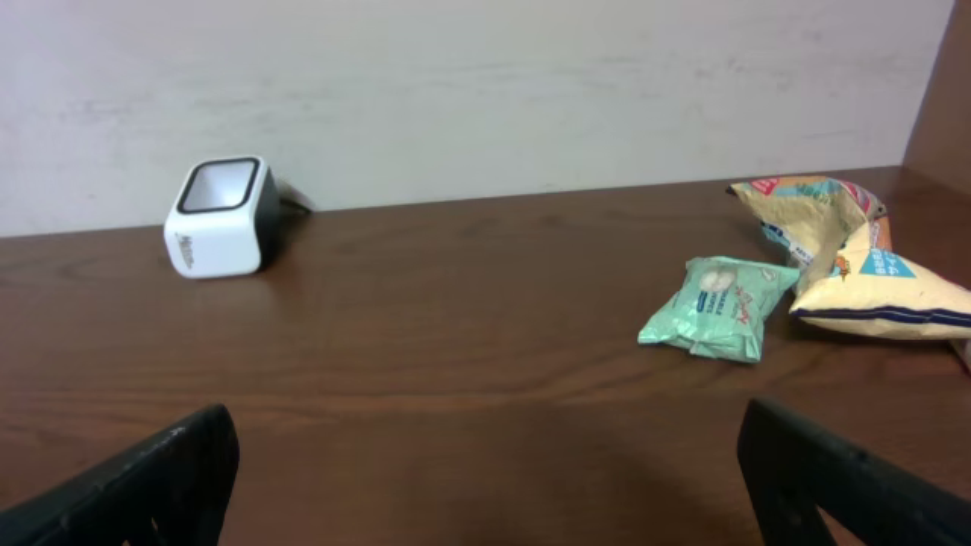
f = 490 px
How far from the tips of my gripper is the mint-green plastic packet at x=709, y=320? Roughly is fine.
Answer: 30 cm
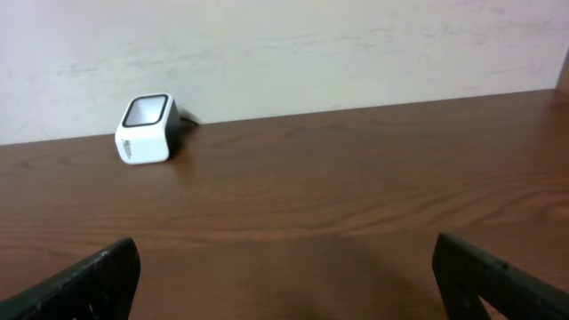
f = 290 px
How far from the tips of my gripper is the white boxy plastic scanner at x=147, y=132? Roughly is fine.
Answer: 44 cm
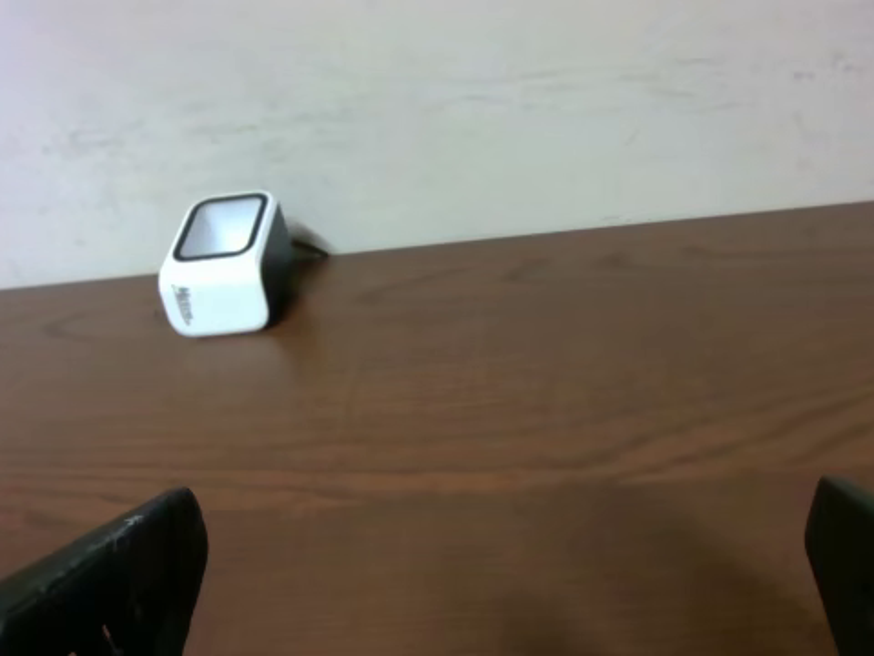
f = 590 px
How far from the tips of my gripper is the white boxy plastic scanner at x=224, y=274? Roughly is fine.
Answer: 44 cm
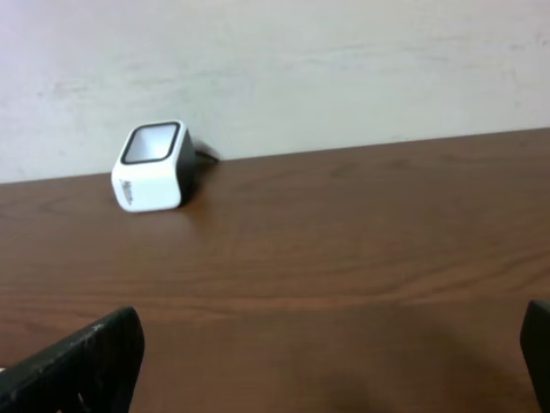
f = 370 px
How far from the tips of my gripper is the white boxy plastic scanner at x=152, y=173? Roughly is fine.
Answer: 44 cm
